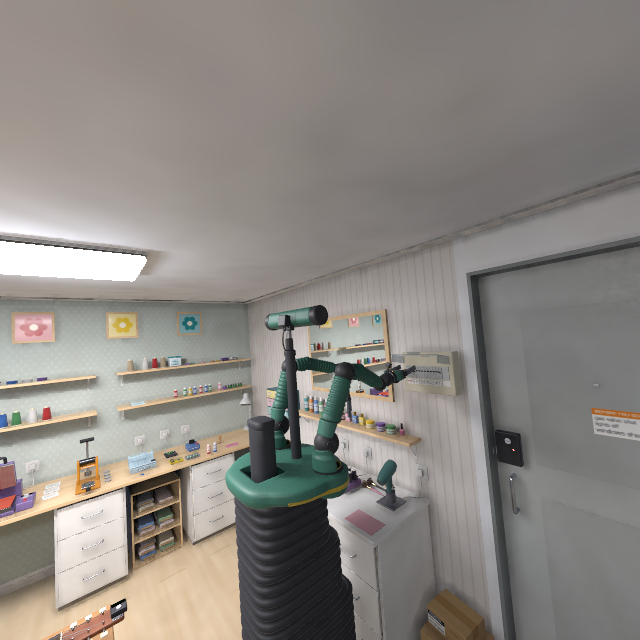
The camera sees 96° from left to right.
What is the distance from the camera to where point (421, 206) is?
3.897 feet

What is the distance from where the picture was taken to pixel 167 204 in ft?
3.336

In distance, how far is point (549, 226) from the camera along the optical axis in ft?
4.198

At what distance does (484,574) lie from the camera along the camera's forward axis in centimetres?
152.0

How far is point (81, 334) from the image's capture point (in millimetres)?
2625

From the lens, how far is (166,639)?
1775mm

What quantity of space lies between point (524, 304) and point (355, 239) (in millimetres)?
901

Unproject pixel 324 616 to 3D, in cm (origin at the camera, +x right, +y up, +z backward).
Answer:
(1.9, -127.9, -123.8)

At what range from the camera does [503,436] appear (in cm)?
146.9

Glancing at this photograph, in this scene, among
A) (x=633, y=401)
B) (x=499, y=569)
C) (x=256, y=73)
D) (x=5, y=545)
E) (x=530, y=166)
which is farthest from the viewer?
(x=5, y=545)

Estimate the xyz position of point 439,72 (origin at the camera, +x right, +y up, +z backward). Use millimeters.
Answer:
(238, 493, -571)

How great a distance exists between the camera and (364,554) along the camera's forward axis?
150.2 centimetres

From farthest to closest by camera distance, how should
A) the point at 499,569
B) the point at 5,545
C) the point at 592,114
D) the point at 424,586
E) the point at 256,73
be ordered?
the point at 5,545
the point at 424,586
the point at 499,569
the point at 592,114
the point at 256,73

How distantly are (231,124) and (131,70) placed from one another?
0.656 feet

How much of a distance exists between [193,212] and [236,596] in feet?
8.396

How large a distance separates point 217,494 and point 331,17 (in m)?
3.252

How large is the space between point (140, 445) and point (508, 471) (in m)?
3.067

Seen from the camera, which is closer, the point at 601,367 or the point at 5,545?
the point at 601,367

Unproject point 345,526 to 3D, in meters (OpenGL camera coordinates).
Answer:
(0.140, -1.133, -1.575)

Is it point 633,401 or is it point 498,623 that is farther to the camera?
point 498,623

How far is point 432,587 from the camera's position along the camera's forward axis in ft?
5.581

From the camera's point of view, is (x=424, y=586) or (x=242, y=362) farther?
(x=242, y=362)

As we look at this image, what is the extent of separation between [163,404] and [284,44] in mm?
3240
